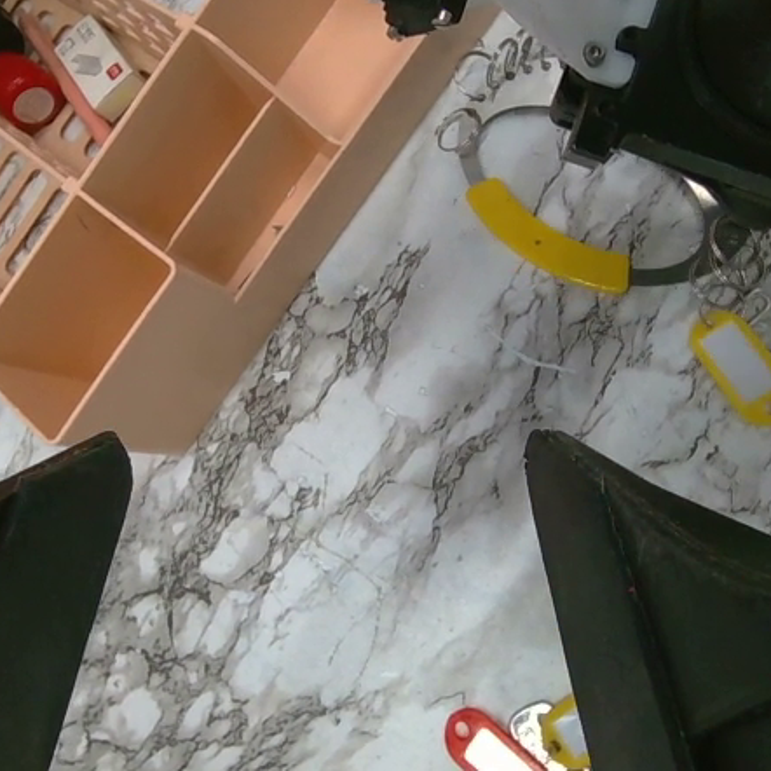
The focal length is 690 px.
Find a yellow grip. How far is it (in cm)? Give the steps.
Position in the image: (588, 266)
Edge pixels: (468, 193), (626, 289)
Span in pixels = sqrt((626 - 468)^2 + (289 - 193)^2) = 185 px
Real span: about 8.2 cm
Distance from the camera = focal length * real span / span in pixels = 690 * 8.2 / 185 = 30.6 cm
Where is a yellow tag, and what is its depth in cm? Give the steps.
Position in the image: (728, 347)
Edge pixels: (720, 386), (770, 351)
Span in pixels = sqrt((770 - 720)^2 + (386 - 351)^2) = 61 px
Real span: about 2.3 cm
Distance from the camera = focal length * real span / span in pixels = 690 * 2.3 / 61 = 26.0 cm
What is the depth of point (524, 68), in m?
0.32
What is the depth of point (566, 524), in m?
0.12
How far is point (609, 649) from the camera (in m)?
0.10
